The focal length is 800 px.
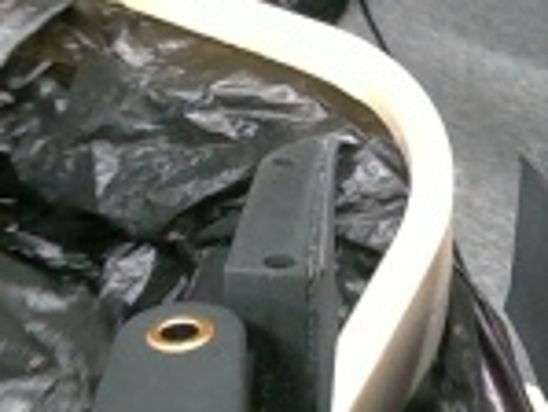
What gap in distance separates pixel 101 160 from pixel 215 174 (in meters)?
0.028

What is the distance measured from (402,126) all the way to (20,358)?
66mm

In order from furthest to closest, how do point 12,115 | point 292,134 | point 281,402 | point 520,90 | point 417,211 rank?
point 520,90 → point 12,115 → point 292,134 → point 417,211 → point 281,402

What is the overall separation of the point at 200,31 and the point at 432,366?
0.303 feet

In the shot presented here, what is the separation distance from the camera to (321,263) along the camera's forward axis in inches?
3.16

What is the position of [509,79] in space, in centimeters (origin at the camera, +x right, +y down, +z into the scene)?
(47.0, -25.2, 154.0)

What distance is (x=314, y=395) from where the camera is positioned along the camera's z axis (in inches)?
3.07

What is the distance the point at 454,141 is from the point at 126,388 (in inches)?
55.76

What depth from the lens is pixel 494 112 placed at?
4.851 ft

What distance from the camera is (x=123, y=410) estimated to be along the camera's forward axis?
64mm

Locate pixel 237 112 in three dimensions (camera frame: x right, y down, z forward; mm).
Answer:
(-7, -18, 152)

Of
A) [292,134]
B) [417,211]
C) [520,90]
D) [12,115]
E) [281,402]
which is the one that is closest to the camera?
[281,402]

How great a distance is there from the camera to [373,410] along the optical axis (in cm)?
9.1

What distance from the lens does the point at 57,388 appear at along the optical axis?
4.06 inches

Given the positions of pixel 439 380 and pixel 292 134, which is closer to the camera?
pixel 439 380

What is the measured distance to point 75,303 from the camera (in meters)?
0.110

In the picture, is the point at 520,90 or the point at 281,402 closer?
the point at 281,402

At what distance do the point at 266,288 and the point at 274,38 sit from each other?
0.096m

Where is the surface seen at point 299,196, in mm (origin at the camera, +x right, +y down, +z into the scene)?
(3, -1, 89)

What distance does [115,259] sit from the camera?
0.144m

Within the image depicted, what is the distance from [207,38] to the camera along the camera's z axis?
16.6 centimetres

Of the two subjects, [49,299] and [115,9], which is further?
[115,9]

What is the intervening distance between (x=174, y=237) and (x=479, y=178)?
50.80 inches
